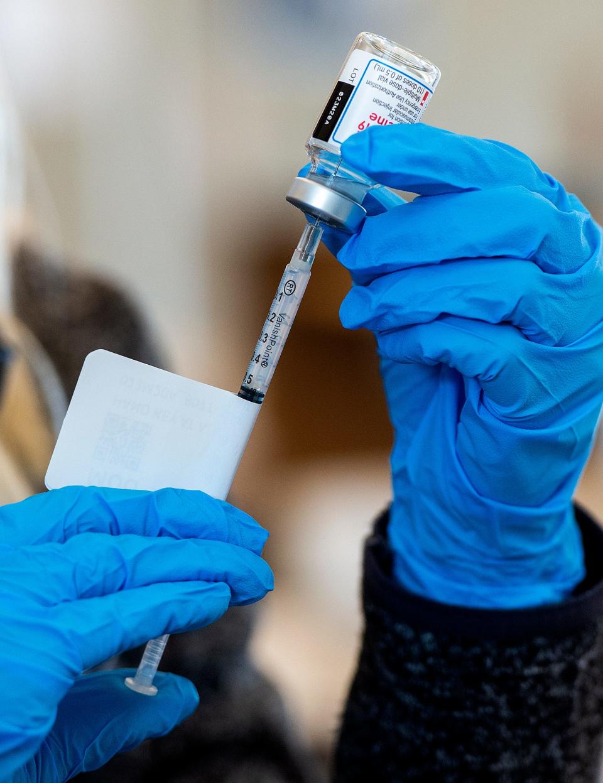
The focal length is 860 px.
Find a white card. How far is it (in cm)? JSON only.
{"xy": [149, 430], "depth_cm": 21.6}
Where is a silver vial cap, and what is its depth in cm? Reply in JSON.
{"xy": [326, 205], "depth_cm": 20.6}
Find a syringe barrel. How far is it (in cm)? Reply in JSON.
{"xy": [281, 316], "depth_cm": 22.8}
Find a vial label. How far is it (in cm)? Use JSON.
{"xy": [370, 98], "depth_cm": 20.1}
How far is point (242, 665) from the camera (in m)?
0.30
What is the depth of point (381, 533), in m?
0.27
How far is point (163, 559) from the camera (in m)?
0.21
